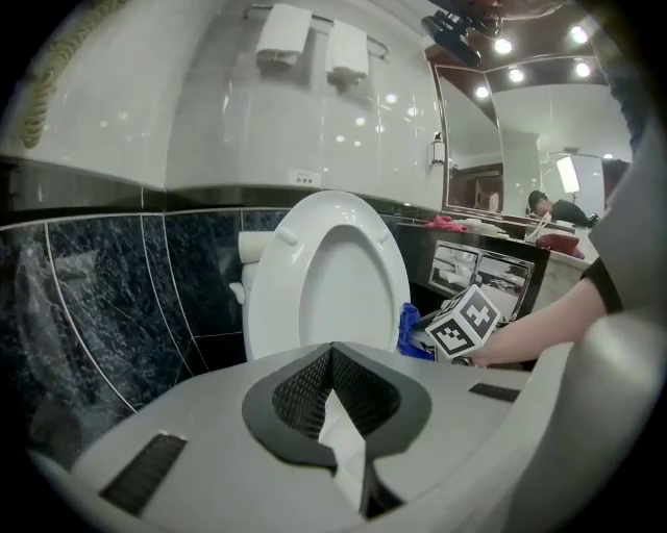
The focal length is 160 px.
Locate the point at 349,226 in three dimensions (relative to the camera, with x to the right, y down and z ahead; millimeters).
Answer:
(34, -71, 282)

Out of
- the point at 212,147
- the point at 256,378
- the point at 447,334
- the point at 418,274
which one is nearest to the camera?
the point at 256,378

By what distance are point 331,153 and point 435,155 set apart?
538mm

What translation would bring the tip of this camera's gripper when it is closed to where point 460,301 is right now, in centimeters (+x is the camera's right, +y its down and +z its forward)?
(17.0, -0.3, 6.8)

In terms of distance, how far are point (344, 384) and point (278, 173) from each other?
1.597 ft

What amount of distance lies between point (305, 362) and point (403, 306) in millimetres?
324

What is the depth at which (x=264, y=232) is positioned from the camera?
0.397 meters

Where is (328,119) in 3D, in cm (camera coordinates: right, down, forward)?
(-0.7, -47.3, 40.0)

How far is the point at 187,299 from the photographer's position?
376mm

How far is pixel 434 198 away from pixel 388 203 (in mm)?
344

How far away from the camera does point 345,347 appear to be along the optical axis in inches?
3.84

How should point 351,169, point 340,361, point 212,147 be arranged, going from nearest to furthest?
point 340,361 → point 212,147 → point 351,169

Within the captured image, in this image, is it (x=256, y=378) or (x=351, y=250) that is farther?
(x=351, y=250)

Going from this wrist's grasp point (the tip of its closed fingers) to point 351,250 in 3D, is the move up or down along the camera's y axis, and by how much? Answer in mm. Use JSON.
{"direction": "up", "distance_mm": 84}

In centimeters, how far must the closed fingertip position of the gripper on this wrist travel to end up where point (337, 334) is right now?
23.1

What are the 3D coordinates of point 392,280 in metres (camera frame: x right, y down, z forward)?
(0.138, 0.036, 0.338)

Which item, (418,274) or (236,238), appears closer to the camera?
(236,238)

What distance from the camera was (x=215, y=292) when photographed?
0.410 m

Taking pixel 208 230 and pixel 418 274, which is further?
pixel 418 274

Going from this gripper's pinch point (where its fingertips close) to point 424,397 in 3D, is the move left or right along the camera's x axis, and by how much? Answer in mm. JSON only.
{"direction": "right", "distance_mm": 29}

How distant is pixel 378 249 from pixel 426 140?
0.745m

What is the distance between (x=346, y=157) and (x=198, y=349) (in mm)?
843

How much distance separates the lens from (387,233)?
0.329 metres

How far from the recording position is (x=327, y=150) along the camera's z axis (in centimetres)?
43.3

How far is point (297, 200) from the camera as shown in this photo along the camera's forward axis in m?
0.442

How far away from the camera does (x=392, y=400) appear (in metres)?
0.053

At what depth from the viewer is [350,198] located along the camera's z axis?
296mm
